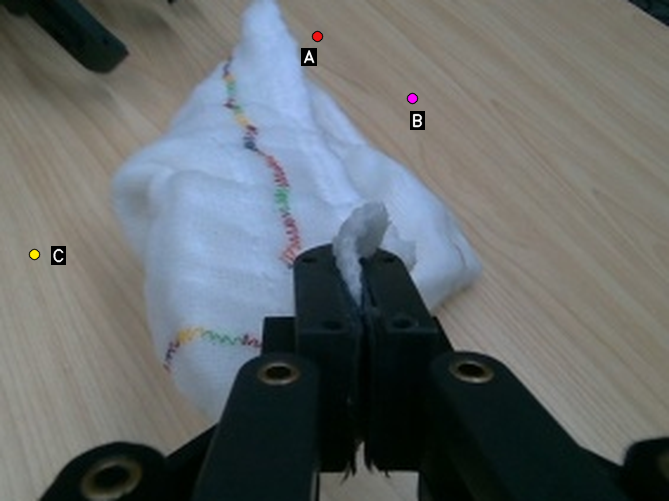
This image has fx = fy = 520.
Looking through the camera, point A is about 31.0 cm away.
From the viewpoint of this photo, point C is 20.0 cm away.
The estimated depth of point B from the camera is 29.2 cm.
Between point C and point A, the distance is 20.4 cm.
